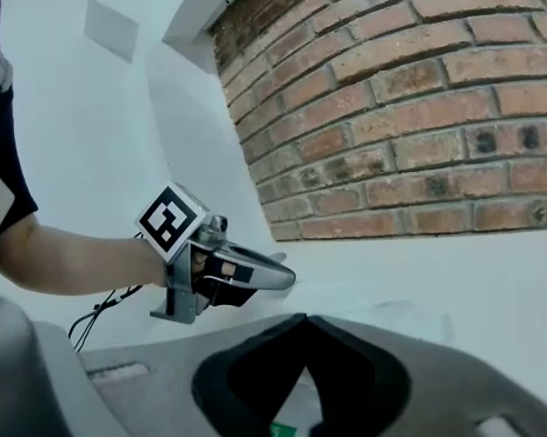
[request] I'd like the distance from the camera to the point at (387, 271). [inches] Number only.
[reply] 9.0
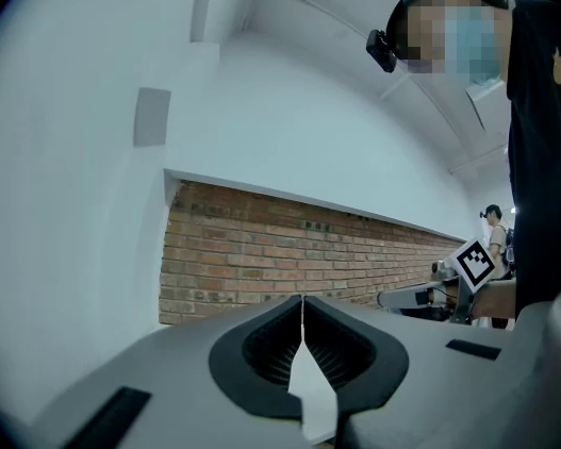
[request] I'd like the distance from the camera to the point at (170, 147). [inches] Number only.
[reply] 24.4
